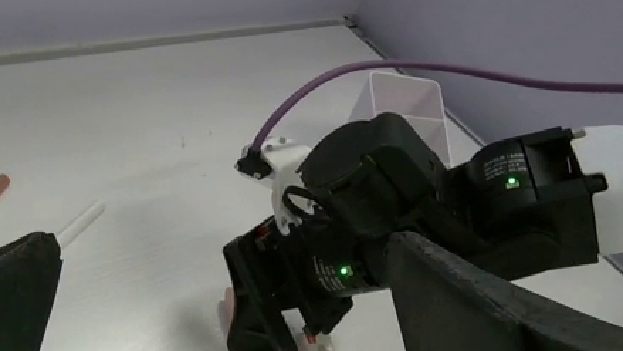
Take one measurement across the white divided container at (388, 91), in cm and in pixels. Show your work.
Actual size ≈ 10.6 cm
Edge pixels: (363, 87), (444, 125)
Apparent size = √((444 − 363)² + (125 − 87)²) = 89 px
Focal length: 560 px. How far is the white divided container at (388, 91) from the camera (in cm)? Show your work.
Depth = focal length × actual size / apparent size = 560 × 10.6 / 89 = 66.7 cm
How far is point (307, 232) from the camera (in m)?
0.401
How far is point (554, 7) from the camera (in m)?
0.779
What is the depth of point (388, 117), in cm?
33.2
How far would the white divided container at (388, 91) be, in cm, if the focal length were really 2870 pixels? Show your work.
Depth = focal length × actual size / apparent size = 2870 × 10.6 / 89 = 341.8 cm
